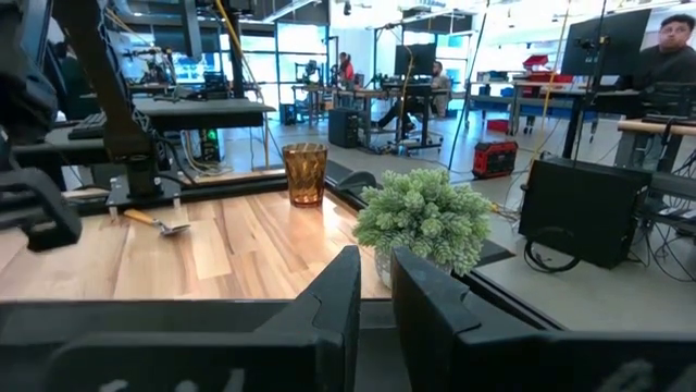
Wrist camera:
- Determine whether the cup is wider than 10cm. Return a boolean.
- false
- How far apart, point to point, are the spoon seen at (158,222) and the cup seen at (305,172)? Answer in a sentence.
- The 3D distance between the spoon and the cup comes to 27.1cm.
- Before I go further, how long is the cup? Answer in a sentence.
- The estimated length of the cup is 12.5cm.
